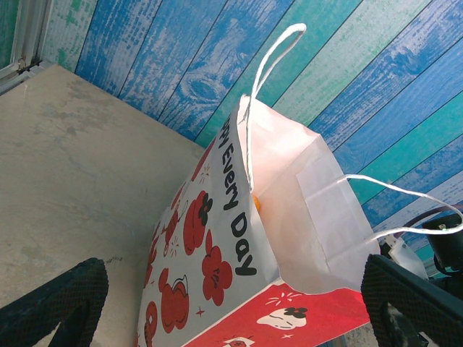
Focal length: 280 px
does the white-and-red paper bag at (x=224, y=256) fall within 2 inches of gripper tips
No
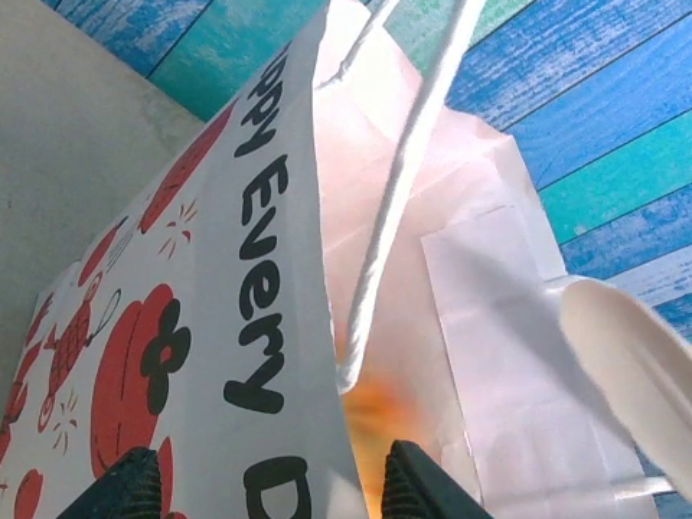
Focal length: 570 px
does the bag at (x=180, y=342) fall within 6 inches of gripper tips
Yes
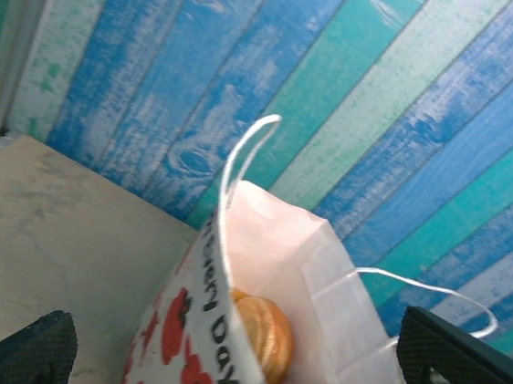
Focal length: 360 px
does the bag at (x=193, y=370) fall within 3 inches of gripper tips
No
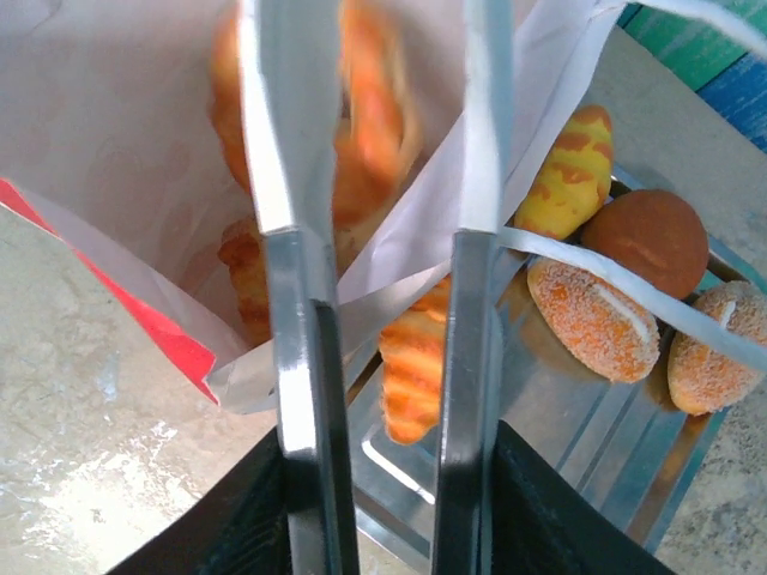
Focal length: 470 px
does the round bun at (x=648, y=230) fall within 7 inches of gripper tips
No
